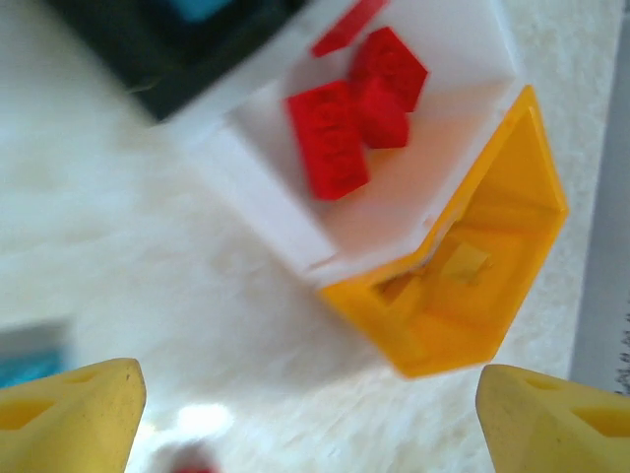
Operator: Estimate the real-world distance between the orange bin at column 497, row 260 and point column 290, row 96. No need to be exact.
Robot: 8 inches
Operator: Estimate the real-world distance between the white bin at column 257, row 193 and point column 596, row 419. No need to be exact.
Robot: 6 inches
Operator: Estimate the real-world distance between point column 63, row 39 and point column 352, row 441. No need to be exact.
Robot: 13 inches
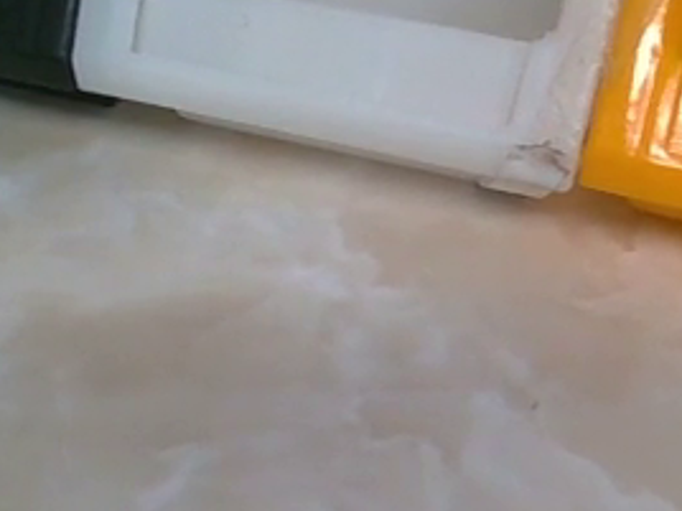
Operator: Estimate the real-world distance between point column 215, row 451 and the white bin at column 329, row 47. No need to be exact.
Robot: 4 inches
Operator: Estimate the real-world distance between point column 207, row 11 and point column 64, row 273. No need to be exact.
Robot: 3 inches
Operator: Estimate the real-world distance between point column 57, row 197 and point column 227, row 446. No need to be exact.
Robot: 4 inches
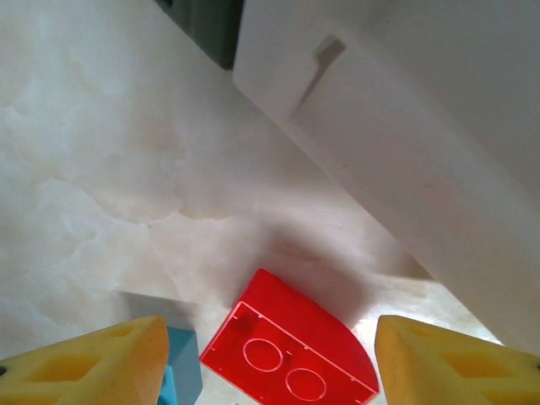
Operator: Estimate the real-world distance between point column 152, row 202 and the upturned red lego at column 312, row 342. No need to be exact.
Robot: 3 inches
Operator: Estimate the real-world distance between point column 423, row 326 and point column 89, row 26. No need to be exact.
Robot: 5 inches
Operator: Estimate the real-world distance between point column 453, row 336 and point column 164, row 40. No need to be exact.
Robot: 4 inches
